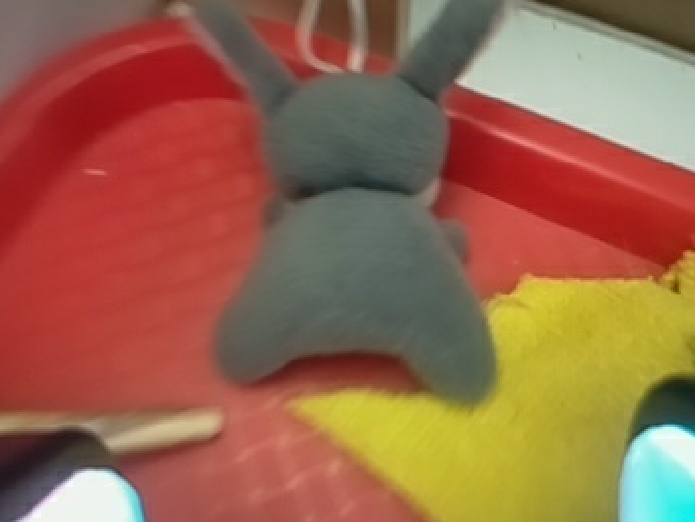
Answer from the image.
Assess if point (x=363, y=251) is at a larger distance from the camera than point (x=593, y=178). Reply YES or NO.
NO

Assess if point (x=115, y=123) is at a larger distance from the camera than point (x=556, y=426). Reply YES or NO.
YES

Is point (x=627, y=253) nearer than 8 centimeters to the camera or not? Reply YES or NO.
NO

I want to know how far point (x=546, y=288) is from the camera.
14.4 centimeters

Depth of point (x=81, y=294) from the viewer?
16.0 centimeters

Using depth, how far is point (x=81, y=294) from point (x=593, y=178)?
12.4 centimeters

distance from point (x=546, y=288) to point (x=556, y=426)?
3.0 centimeters

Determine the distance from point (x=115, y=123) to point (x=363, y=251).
9.3 centimeters

